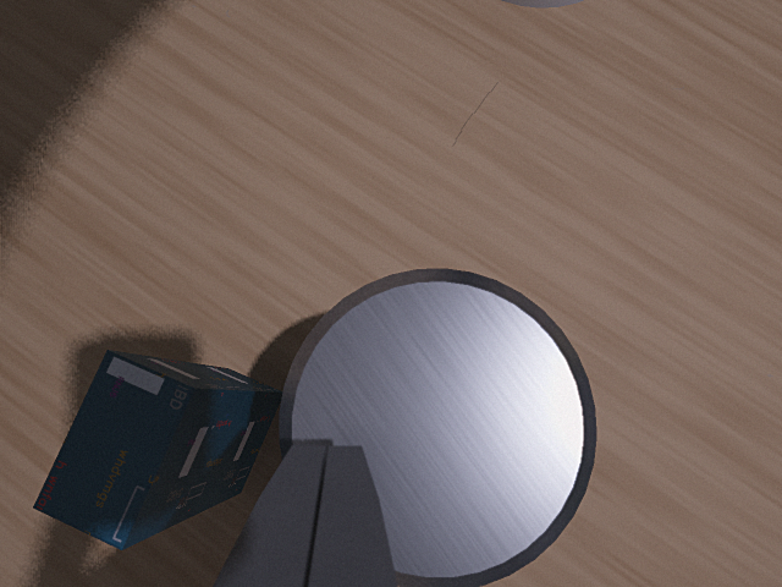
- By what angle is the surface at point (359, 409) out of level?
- Approximately 0°
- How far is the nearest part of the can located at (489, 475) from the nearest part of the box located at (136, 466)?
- Approximately 22 mm
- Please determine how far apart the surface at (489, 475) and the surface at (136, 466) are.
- Approximately 84 mm
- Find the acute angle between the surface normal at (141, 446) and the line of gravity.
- Approximately 0°
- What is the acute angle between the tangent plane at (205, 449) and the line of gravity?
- Approximately 0°
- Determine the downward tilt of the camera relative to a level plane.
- Approximately 80°
